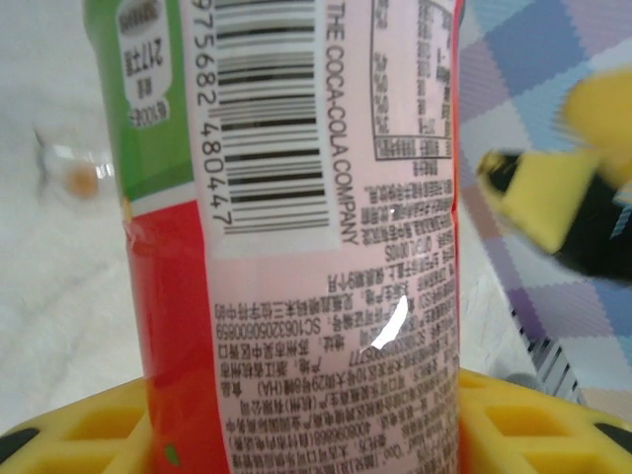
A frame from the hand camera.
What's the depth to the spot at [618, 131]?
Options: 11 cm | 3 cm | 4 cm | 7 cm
11 cm
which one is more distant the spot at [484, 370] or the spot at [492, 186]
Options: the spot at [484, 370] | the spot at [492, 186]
the spot at [484, 370]
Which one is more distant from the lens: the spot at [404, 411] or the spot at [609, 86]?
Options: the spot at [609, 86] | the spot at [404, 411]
the spot at [609, 86]
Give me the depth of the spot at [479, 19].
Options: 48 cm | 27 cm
48 cm
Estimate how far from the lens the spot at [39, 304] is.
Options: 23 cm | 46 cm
23 cm
